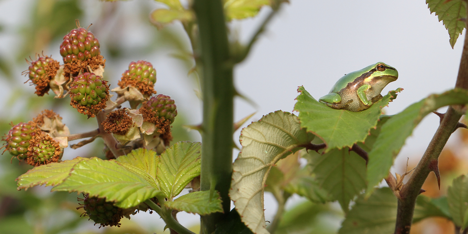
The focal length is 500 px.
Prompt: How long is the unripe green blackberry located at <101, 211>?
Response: About 1.4 centimeters.

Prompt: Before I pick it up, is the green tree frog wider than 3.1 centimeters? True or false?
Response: False.

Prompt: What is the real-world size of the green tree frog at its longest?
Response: About 3.1 centimeters.

